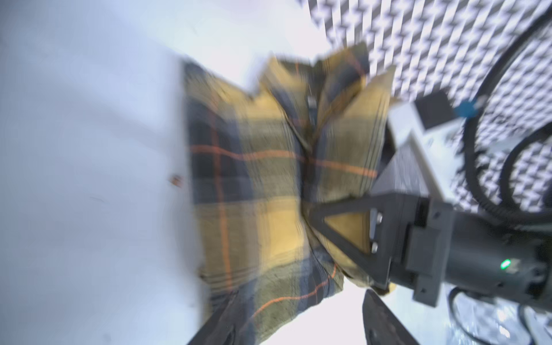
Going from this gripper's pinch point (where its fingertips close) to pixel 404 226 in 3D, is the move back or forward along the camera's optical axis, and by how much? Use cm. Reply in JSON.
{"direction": "forward", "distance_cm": 4.7}

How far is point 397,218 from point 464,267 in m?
0.05

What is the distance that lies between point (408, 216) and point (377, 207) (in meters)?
0.02

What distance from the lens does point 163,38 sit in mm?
177

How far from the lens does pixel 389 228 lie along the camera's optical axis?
0.482 feet

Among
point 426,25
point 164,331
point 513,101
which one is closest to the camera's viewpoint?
point 164,331

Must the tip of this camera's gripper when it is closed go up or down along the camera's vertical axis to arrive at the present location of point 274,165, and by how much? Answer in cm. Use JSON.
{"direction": "up", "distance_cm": 6.3}

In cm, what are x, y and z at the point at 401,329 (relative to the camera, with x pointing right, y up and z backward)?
(3.9, -4.8, -6.5)

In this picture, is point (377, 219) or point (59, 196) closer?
point (59, 196)

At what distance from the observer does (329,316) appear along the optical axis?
25.3 centimetres

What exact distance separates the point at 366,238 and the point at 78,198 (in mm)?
212

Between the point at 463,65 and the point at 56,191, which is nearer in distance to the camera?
the point at 56,191

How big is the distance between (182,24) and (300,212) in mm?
218

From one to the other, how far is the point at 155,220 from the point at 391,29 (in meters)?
0.52

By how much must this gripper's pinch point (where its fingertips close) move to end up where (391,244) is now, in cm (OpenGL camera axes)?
(7.9, 0.4, -5.0)

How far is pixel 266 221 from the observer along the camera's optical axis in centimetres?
18.0

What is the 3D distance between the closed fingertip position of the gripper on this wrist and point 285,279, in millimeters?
107

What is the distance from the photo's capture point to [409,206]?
0.14 meters

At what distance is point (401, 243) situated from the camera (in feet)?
0.47

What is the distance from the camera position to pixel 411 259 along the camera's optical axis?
127mm

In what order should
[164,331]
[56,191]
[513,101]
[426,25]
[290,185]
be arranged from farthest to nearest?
1. [513,101]
2. [426,25]
3. [290,185]
4. [164,331]
5. [56,191]

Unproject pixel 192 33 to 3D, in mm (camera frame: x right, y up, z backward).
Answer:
(-96, 141, -199)

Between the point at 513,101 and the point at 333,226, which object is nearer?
the point at 333,226

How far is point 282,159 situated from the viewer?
0.666 ft

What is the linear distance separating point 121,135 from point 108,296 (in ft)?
0.33

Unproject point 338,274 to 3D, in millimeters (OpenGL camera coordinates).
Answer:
(66, -112, -241)

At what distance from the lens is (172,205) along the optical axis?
0.15 m
